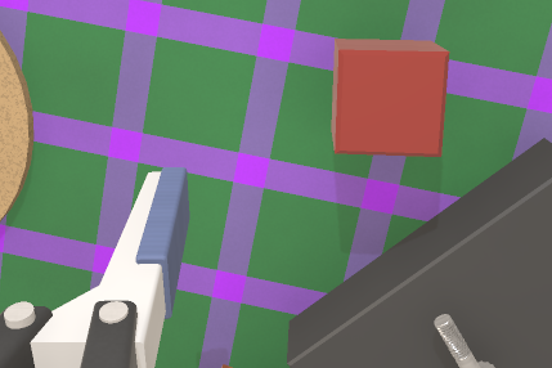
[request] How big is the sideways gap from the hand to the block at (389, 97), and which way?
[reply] Just about 0.4 centimeters to the right.
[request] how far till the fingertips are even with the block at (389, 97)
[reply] Still 2.0 centimeters.
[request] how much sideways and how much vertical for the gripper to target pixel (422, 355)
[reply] I'd say 1.8 centimeters to the right and 5.9 centimeters down.
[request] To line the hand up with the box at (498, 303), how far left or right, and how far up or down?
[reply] That's 3.7 centimeters to the right and 4.1 centimeters down.
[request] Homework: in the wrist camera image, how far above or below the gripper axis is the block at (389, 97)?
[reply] Around 1.6 centimeters up, I think.
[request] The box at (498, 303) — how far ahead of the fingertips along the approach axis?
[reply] Approximately 1.0 centimeters.
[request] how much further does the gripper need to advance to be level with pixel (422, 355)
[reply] 0.9 centimeters in the pointing direction.
